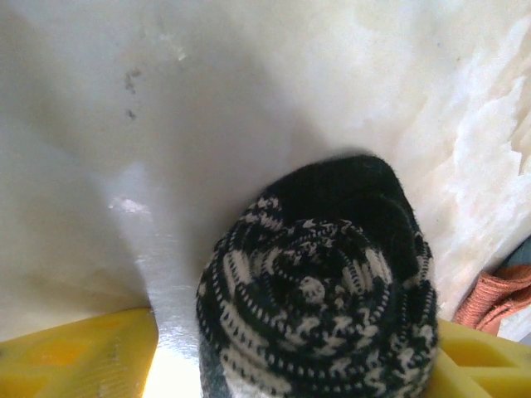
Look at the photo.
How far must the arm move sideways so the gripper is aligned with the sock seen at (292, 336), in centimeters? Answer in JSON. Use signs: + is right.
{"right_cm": 0.6}

